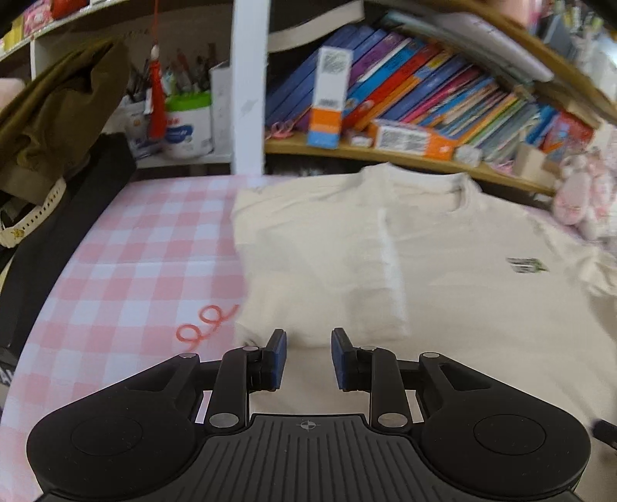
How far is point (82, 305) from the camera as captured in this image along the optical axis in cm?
19.3

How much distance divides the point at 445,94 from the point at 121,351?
1.831 ft

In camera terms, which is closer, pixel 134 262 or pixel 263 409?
pixel 263 409

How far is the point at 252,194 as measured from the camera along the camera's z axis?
1.050ft

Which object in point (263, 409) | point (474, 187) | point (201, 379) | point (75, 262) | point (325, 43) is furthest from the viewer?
point (474, 187)

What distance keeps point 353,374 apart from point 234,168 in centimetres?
35.1

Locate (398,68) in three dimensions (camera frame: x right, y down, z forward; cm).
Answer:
(14.3, -31.4, 36.6)

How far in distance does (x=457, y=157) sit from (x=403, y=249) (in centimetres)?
28.3

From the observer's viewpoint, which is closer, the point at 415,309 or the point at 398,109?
the point at 415,309

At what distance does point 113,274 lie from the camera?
0.224 meters

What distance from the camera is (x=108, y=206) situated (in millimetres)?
306

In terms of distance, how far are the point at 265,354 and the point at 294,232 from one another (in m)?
0.195

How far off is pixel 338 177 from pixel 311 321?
225 millimetres

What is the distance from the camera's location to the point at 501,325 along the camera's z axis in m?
0.221

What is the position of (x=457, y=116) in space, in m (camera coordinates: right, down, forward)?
(0.272, -0.275, 0.427)

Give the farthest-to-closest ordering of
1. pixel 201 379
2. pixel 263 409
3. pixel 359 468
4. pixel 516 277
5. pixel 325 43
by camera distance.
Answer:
pixel 325 43, pixel 516 277, pixel 263 409, pixel 201 379, pixel 359 468

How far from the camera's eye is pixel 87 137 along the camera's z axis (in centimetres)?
21.1

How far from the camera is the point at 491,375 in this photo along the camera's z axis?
7.15 inches

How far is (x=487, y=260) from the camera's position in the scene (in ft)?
0.957

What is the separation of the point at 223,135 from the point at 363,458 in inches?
18.16

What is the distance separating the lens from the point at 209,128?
39.3 centimetres

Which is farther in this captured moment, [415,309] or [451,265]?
[451,265]

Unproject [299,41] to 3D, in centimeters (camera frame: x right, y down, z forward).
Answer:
(-1.2, -29.9, 29.8)
